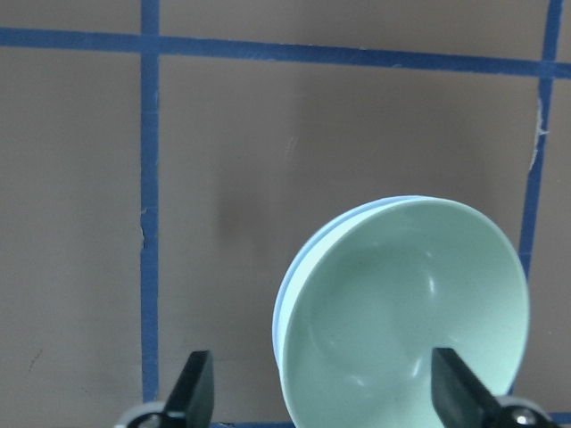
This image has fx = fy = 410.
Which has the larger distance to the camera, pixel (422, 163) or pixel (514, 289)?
pixel (422, 163)
